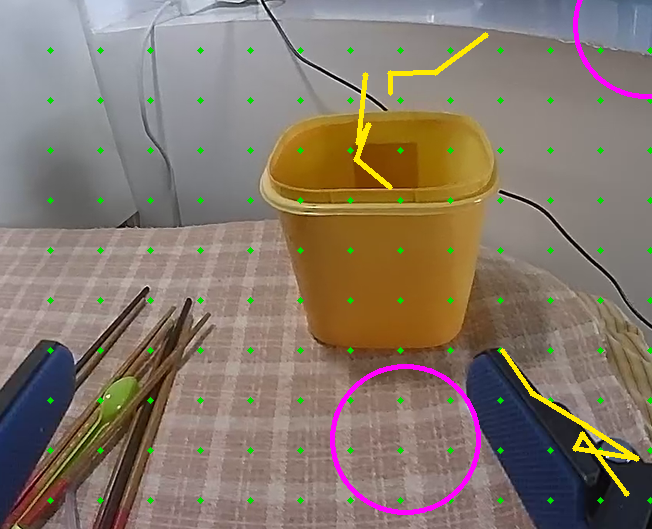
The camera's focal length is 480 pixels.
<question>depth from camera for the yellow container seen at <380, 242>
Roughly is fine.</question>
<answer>270 millimetres</answer>
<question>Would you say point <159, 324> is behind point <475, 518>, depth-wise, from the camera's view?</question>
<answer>Yes</answer>
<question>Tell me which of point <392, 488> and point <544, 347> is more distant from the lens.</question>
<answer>Point <544, 347></answer>
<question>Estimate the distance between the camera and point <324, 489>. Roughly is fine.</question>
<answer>266 millimetres</answer>
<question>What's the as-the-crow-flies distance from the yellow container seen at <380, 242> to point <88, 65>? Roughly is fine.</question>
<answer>564 millimetres</answer>
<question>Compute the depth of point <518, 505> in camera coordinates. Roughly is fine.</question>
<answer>242 millimetres</answer>
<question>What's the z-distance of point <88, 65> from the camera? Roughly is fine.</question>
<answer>588 millimetres</answer>
